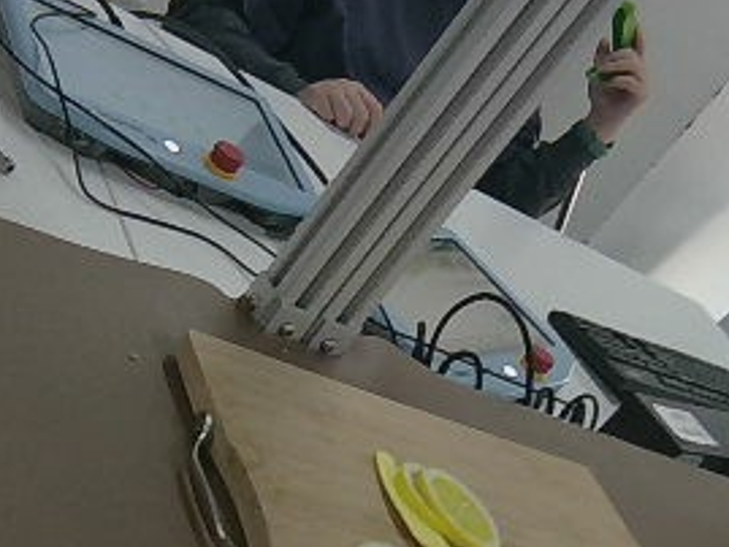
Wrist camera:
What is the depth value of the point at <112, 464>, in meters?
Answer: Somewhere near 0.555m.
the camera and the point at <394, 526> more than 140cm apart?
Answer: no
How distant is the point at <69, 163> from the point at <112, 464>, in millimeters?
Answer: About 510mm, straight-line.
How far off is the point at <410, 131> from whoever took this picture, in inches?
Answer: About 27.1in.
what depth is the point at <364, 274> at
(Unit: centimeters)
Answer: Its depth is about 73.4cm.
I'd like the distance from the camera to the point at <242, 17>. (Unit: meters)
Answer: Roughly 1.717m.
